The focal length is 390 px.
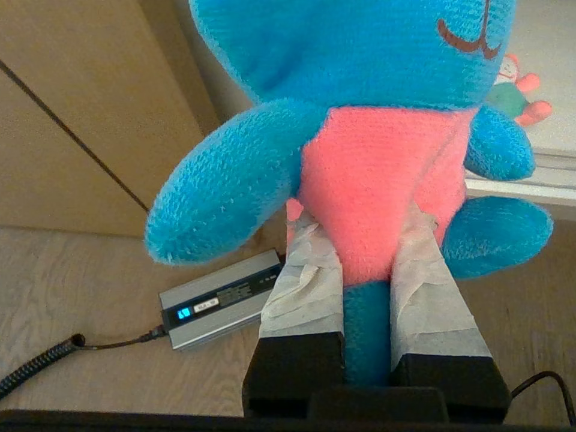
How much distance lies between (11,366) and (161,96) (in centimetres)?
61.0

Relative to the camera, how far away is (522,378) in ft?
1.989

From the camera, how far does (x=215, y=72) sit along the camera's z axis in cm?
48.3

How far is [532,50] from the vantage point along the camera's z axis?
78.1 cm

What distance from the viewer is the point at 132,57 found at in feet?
1.102

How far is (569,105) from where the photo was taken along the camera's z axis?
0.719 m

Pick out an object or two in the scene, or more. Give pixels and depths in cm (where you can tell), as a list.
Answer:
- grey power adapter (219, 300): 65.9 cm
- teal bear (354, 78)
- brown wooden panel (24, 120): 44.3 cm

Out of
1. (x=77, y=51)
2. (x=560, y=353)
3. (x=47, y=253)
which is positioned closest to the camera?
(x=77, y=51)

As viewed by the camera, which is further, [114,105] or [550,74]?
[550,74]

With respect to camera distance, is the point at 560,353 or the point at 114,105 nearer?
the point at 114,105

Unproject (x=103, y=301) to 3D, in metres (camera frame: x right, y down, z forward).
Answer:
(-0.332, 0.155, 0.728)

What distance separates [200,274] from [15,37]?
0.472 metres

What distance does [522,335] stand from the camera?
0.634 meters

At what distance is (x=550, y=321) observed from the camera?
0.638 metres

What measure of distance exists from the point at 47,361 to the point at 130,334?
13.2 cm

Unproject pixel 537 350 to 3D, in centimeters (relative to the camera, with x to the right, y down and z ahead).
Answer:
(42.2, 22.7, 62.2)

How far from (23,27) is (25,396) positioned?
2.015ft

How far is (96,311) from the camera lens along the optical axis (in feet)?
2.370
